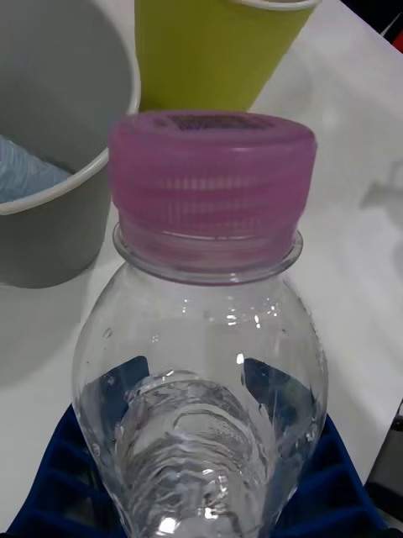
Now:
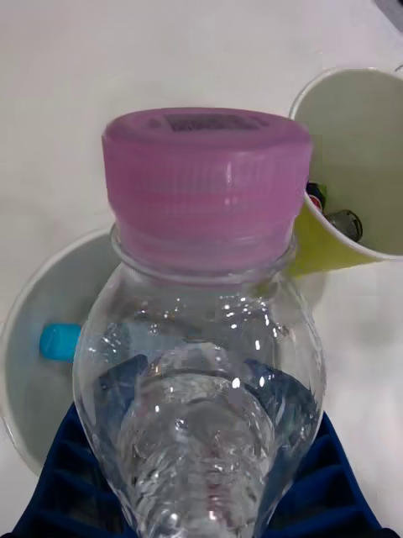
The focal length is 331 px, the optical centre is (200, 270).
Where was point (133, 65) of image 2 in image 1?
out of view
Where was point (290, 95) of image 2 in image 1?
out of view
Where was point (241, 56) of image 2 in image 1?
out of view
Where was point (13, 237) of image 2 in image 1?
out of view
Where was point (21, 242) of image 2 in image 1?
out of view
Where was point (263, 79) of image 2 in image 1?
out of view
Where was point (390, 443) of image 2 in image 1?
[334, 306]
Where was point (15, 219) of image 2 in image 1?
out of view
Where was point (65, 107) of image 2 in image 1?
out of view
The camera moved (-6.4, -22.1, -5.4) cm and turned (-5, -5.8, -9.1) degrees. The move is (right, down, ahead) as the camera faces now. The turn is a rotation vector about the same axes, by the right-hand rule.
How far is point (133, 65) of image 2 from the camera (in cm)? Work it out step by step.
In image 1: out of view, so can't triangulate
Estimated depth ≈ 52.9 cm
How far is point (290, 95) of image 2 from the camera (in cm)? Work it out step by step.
In image 1: out of view, so can't triangulate
Estimated depth ≈ 57.7 cm
